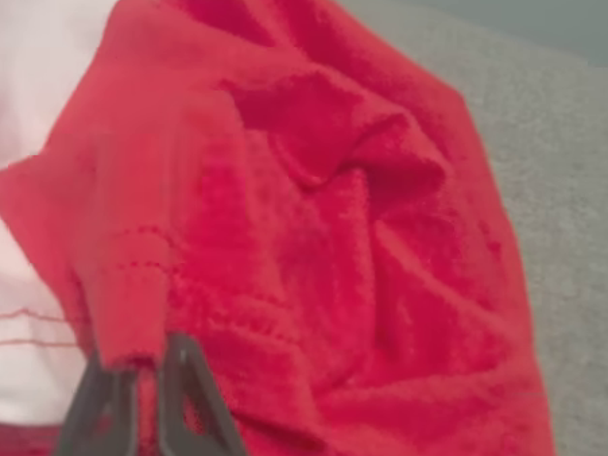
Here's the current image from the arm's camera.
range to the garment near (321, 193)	14.5 centimeters
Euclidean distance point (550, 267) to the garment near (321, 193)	6.8 centimeters
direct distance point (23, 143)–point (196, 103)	3.5 centimeters
